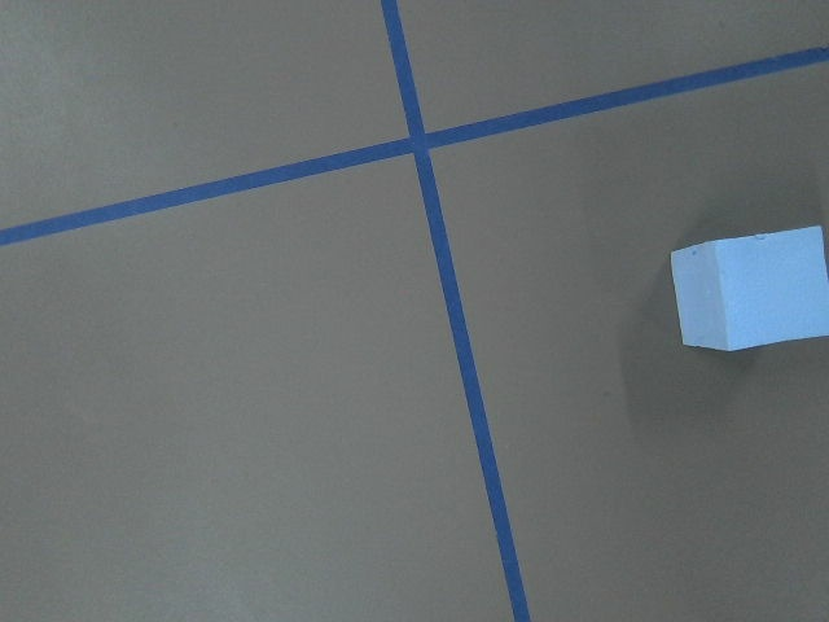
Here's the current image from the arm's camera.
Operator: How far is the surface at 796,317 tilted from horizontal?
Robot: ~5 degrees.
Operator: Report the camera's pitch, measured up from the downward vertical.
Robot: ~1 degree.
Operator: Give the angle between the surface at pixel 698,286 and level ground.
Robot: ~90 degrees.
